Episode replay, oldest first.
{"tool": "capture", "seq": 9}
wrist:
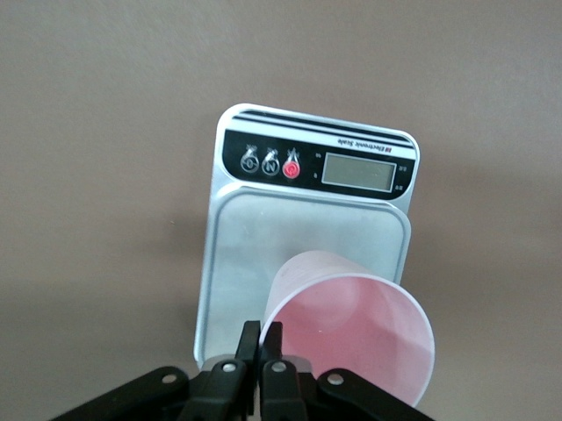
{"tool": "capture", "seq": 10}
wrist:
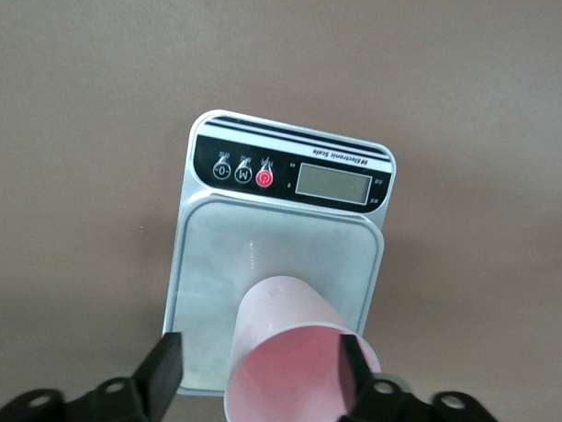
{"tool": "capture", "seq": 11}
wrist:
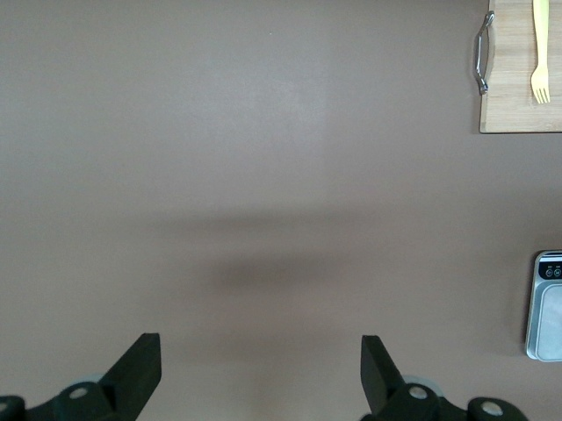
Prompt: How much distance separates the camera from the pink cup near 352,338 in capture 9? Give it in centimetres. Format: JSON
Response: {"result_cm": 20.3}

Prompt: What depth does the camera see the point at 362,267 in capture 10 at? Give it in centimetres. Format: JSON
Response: {"result_cm": 25.3}

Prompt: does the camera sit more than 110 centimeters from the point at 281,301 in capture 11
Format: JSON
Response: {"result": false}

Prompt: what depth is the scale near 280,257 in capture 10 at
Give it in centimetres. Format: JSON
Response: {"result_cm": 24.3}

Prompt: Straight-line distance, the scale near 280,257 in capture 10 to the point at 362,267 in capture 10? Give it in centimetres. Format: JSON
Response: {"result_cm": 6.0}

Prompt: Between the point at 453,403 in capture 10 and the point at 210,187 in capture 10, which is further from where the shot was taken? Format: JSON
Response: {"result": "point at 210,187 in capture 10"}

